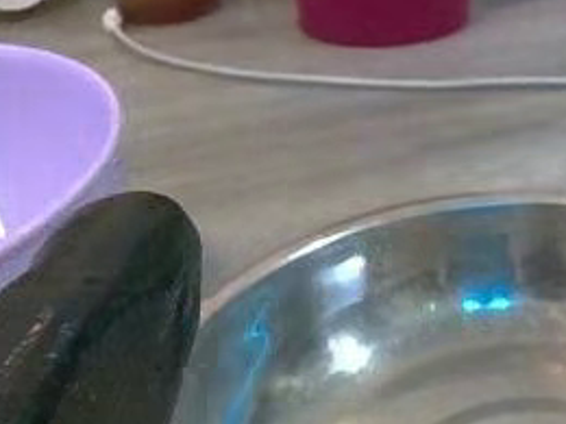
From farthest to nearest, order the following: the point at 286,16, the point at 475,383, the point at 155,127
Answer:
the point at 286,16 > the point at 155,127 > the point at 475,383

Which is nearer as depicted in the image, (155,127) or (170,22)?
(155,127)

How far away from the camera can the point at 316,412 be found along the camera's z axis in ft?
0.640

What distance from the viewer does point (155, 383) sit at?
3.52 inches

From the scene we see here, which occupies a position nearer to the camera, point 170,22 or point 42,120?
point 42,120

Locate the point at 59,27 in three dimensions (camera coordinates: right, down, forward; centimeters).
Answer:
(-10.8, -9.2, 45.8)

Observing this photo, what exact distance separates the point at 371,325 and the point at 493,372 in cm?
3.0

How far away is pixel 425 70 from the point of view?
0.373 meters

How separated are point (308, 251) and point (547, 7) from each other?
273mm

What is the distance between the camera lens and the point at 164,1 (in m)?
0.444

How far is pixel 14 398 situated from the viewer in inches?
2.62

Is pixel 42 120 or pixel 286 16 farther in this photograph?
pixel 286 16

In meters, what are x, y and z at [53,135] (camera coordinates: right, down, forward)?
(-0.055, -0.019, 0.228)

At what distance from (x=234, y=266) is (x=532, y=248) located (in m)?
0.088

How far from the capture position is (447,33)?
1.329 feet

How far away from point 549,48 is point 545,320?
0.212m

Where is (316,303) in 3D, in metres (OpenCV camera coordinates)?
(0.008, 0.021, 0.205)

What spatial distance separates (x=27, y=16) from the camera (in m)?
0.473

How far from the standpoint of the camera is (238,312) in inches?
7.75

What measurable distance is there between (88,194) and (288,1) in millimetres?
307

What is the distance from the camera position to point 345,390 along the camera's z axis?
0.199 m

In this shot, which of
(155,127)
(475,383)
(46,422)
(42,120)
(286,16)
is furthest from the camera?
(286,16)

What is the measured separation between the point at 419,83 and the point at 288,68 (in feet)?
0.206
